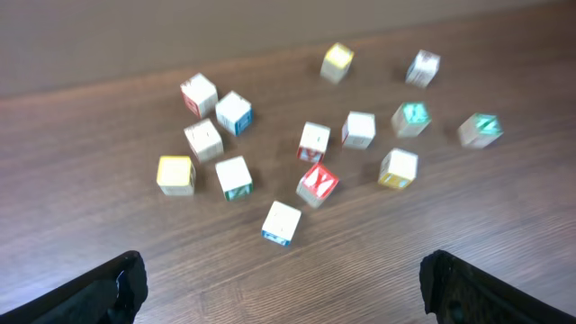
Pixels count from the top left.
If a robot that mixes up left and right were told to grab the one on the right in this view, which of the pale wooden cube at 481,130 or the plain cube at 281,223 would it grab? the plain cube
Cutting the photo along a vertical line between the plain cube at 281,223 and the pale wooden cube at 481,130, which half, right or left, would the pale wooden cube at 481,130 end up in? right
